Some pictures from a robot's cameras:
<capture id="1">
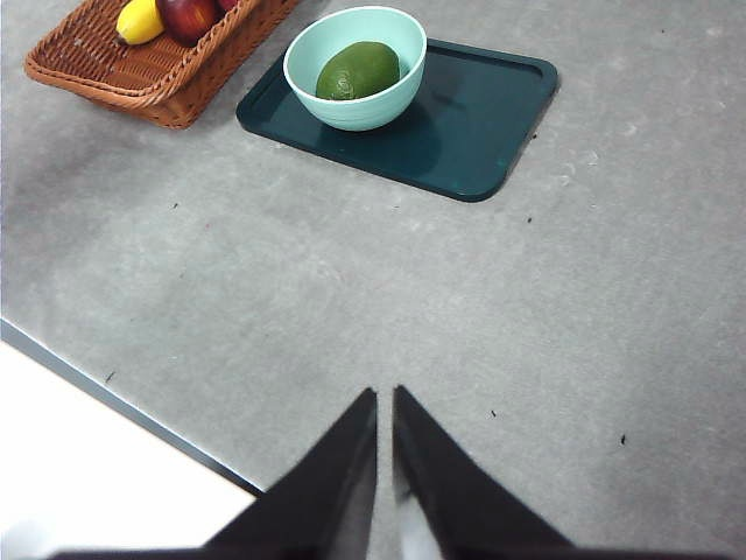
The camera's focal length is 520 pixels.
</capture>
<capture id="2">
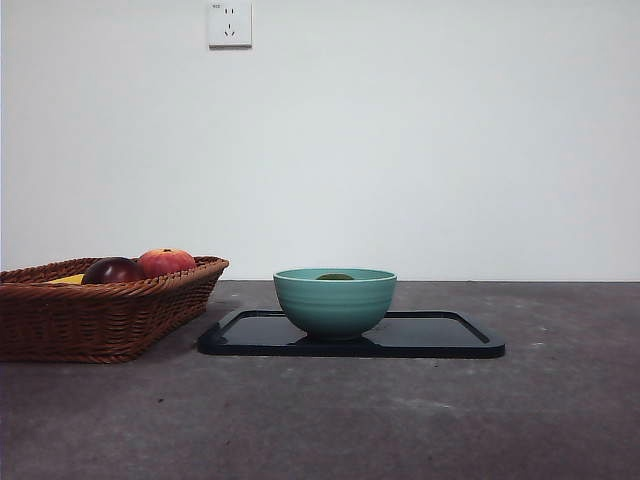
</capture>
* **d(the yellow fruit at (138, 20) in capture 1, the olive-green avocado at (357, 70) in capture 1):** 27.9 centimeters
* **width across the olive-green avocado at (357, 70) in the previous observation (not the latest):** 6.4 centimeters
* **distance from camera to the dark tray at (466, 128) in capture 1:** 45.1 centimeters
